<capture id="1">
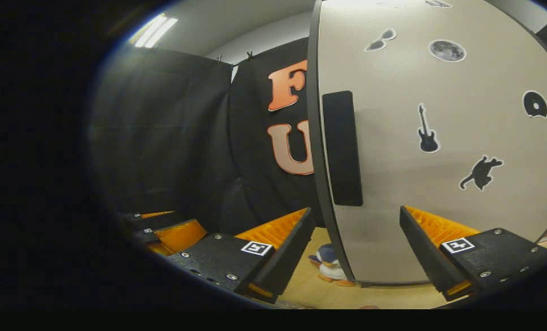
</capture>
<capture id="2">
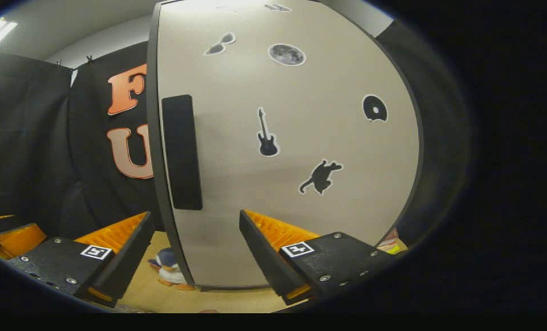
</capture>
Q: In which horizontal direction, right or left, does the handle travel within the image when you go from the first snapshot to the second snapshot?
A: Left
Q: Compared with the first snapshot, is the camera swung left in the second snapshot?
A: No
